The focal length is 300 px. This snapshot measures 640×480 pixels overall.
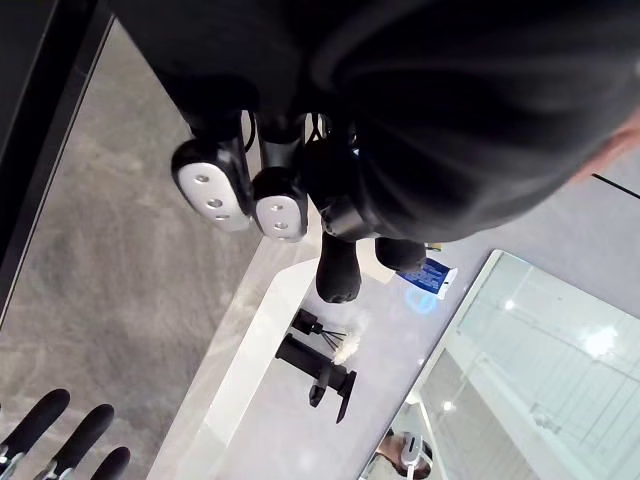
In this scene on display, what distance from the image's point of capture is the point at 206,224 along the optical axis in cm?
19.7

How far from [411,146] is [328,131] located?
0.037 m

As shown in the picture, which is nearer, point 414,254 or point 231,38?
point 231,38

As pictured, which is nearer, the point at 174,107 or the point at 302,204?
the point at 302,204

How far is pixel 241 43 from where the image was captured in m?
0.060

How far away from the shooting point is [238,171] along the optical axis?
0.296 ft

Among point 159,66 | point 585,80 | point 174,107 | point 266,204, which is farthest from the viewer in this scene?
point 174,107

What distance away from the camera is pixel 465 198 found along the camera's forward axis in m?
0.065

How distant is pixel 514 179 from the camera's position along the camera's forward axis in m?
0.059

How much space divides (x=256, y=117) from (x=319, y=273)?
0.067 m

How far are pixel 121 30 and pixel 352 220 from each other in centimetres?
21.0

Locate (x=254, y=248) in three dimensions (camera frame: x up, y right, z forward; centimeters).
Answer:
(0.3, -4.7, 19.5)

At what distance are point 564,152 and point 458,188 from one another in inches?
0.71

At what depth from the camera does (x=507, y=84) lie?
0.046 m

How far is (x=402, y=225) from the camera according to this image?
0.260 feet

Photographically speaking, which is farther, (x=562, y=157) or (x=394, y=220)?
(x=394, y=220)

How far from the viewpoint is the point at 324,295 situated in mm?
126

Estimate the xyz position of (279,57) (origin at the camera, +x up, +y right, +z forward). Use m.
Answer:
(0.040, -0.010, 0.062)

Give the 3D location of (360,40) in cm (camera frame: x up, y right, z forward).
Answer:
(3.7, 0.6, 5.3)

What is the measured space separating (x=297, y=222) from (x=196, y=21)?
0.192 feet

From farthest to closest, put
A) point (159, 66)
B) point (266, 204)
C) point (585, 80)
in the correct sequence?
point (266, 204) → point (159, 66) → point (585, 80)

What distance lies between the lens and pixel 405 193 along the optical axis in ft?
0.231
